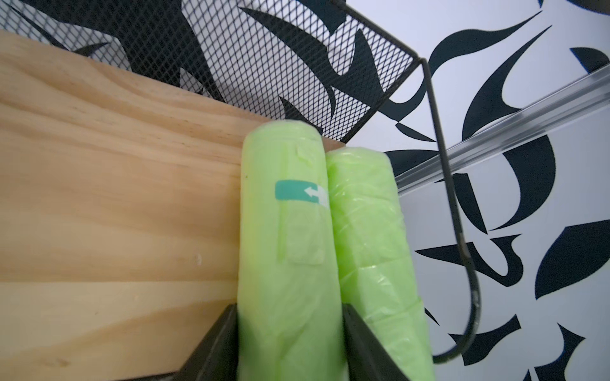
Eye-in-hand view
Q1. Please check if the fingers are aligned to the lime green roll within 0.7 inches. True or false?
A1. false

